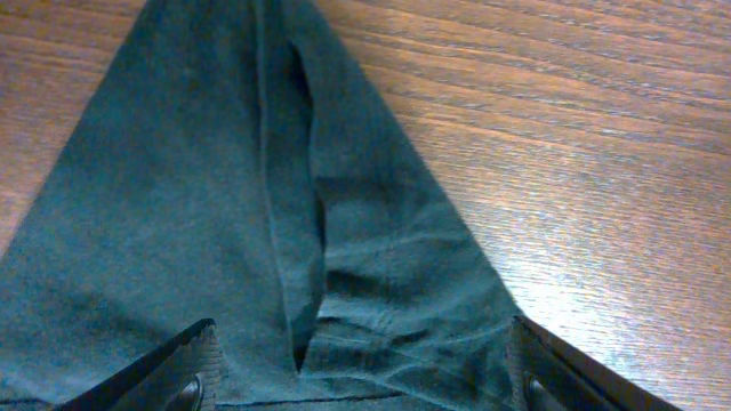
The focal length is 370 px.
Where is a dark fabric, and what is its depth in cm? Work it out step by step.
Position in the image: (242, 206)
Edges: (39, 197), (453, 209)
Size in the image = sqrt((453 - 39)**2 + (209 - 197)**2) = 414 px
True size ~ 15.2 cm
Distance from the camera = focal length * true size / size in the image = 370 * 15.2 / 414 = 13.6 cm
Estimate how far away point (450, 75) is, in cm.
12.9
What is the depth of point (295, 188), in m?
0.132
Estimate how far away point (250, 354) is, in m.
0.148
